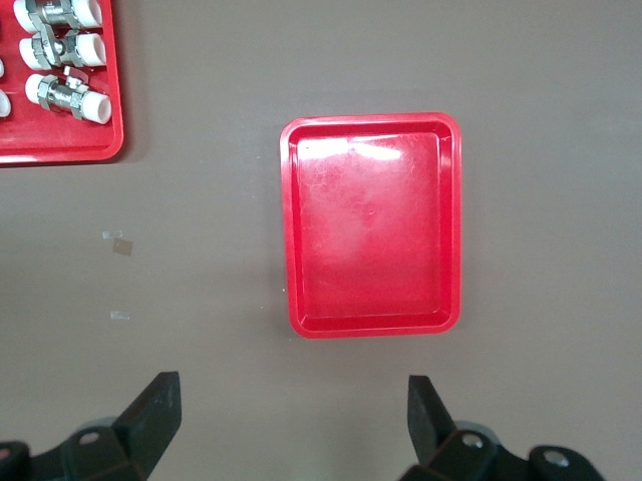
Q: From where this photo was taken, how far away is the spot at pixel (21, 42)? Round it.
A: 53 cm.
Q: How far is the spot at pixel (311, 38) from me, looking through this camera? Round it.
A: 57 cm.
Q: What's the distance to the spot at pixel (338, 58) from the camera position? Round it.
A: 58 cm.
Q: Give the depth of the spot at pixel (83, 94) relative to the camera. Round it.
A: 54 cm.
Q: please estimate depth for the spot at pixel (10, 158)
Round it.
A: 57 cm.
